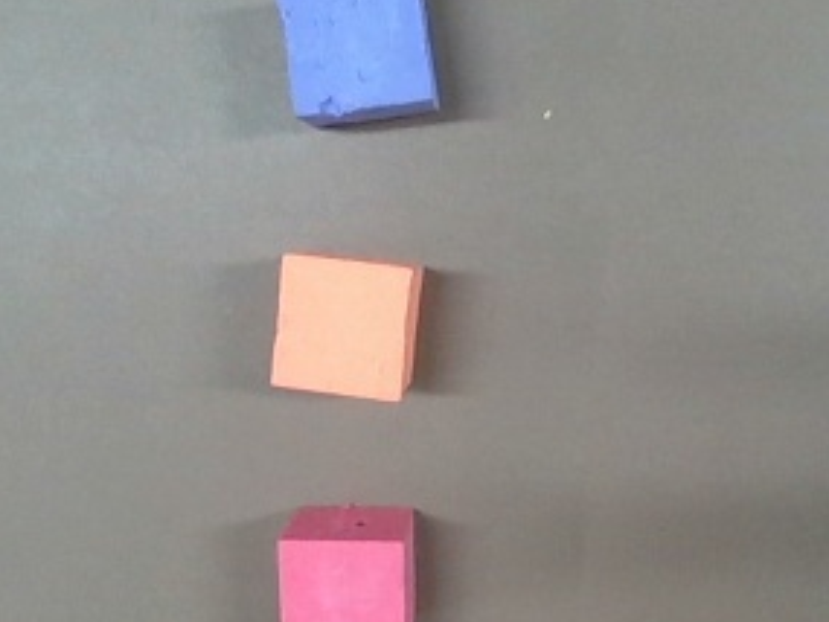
In image terms, the vertical direction the red-pink cube at (347, 585) must move to reach the purple-blue cube at (359, 39) is up.
Toward the orange block at (347, 324), the purple-blue cube at (359, 39) needs a camera-frame move of 7 mm left, 120 mm down and 21 mm forward.
